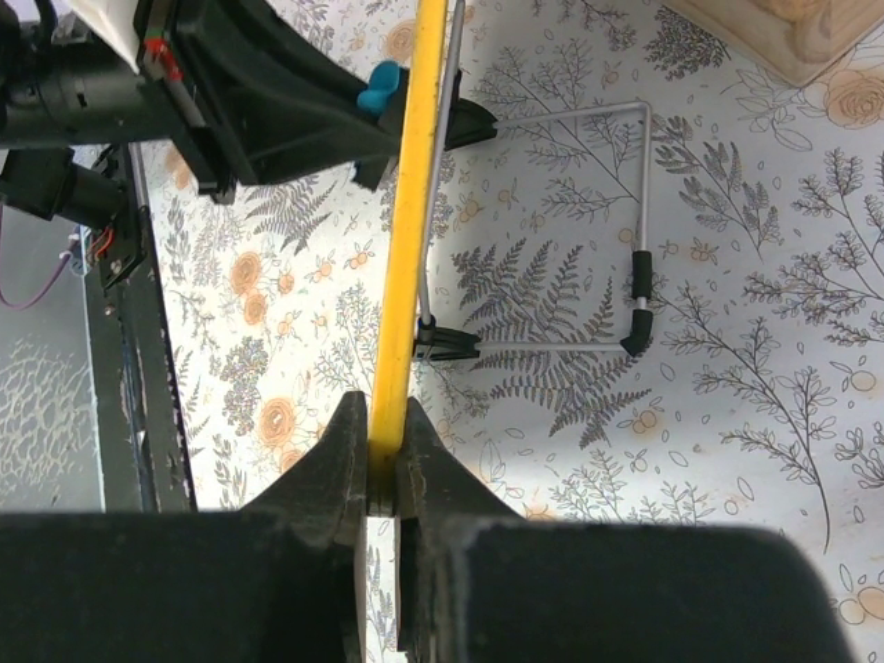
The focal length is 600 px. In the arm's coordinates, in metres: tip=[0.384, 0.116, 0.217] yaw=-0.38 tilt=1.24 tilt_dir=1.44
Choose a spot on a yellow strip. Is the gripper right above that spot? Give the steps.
Yellow strip: pixel (397, 323)
Spot straight below the gripper: (622, 462)
Gap right in the picture ≈ 0.028 m (as if seen from straight overhead; perspective puts the point's pixel left of the landing spot)
Gap up in the picture ≈ 0.008 m
Picture right, in the arm's axes = (cos(yaw), sin(yaw)) = (cos(-0.38), sin(-0.38)) = (0.929, -0.371)
Picture up, in the arm's axes = (-sin(yaw), cos(yaw)) = (0.371, 0.929)
Move = gap right × picture right + gap up × picture up = 0.028 × (0.929, -0.371) + 0.008 × (0.371, 0.929) = (0.029, -0.003) m
Goal = tip + move = (0.384, 0.116) + (0.029, -0.003) = (0.413, 0.113) m
Distance to move = √(0.029² + (-0.003)²) = 0.029 m
Lined up (within 0.02 m)? 0.029 ≥ 0.02, so no
